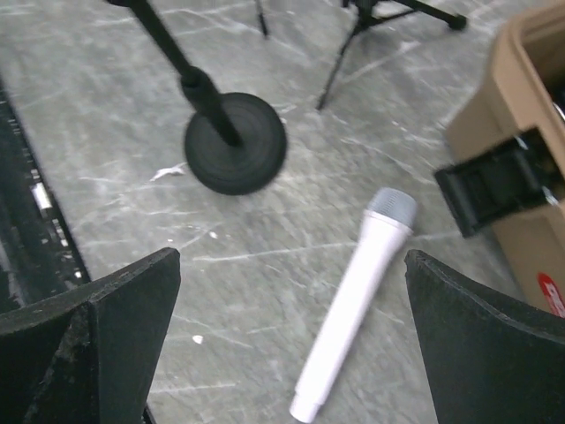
Question: Horizontal position check: is the white microphone right or left of the round black disc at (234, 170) in the image?
Answer: Right

Question: Does the clip stand at (234, 136) appear to the left of the jaws? Reply YES or NO.
Answer: YES

Question: Which way, up or down in the image, would the white microphone have to slide to end up at the clip stand at (234, 136)?
Answer: Up

